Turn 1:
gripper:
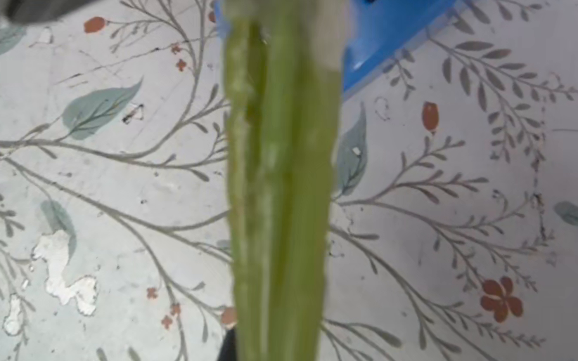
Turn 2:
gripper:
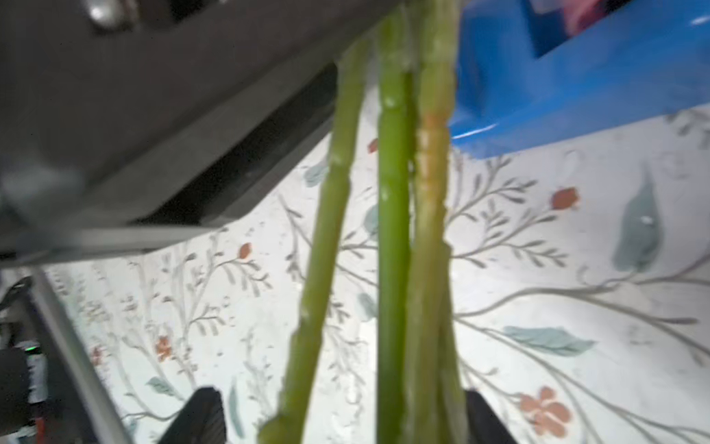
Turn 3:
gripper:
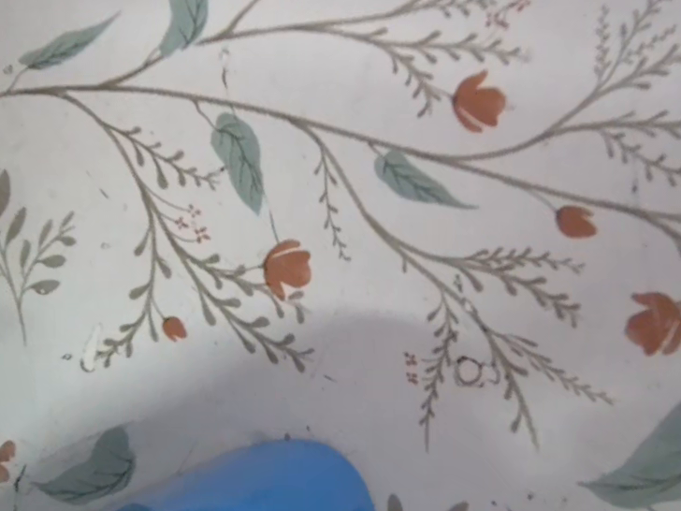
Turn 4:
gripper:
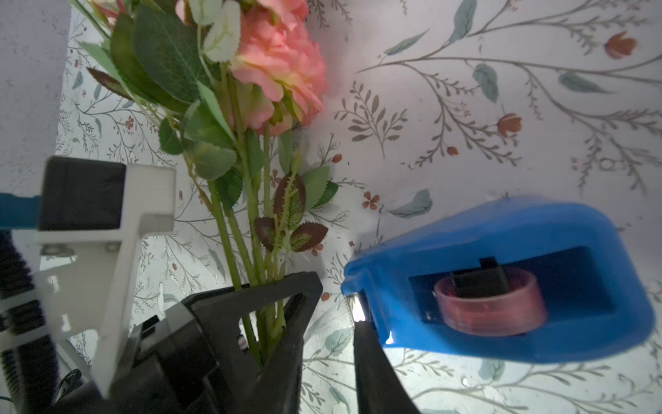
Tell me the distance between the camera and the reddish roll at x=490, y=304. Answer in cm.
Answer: In this image, the depth of the reddish roll at x=490, y=304 is roughly 8.7cm.
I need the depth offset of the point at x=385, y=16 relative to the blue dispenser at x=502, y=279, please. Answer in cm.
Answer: The extra depth of the point at x=385, y=16 over the blue dispenser at x=502, y=279 is 7.0cm.
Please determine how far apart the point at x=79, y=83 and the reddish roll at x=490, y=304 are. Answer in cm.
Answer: Between the point at x=79, y=83 and the reddish roll at x=490, y=304, the distance is 52.6cm.
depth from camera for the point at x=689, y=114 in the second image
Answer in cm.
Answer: The image puts the point at x=689, y=114 in the second image at a depth of 14.1cm.
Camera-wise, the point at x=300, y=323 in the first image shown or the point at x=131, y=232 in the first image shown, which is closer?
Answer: Between the point at x=300, y=323 in the first image shown and the point at x=131, y=232 in the first image shown, the lens is nearest to the point at x=300, y=323 in the first image shown.
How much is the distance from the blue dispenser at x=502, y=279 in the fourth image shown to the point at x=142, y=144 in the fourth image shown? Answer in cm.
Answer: The actual distance between the blue dispenser at x=502, y=279 in the fourth image shown and the point at x=142, y=144 in the fourth image shown is close to 35.1cm.
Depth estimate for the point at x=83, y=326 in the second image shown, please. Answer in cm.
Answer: The image puts the point at x=83, y=326 in the second image shown at a depth of 38.1cm.
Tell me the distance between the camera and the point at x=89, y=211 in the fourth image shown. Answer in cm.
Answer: The camera's distance to the point at x=89, y=211 in the fourth image shown comes out to 9.2cm.
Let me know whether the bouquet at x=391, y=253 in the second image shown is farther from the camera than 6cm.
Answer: yep
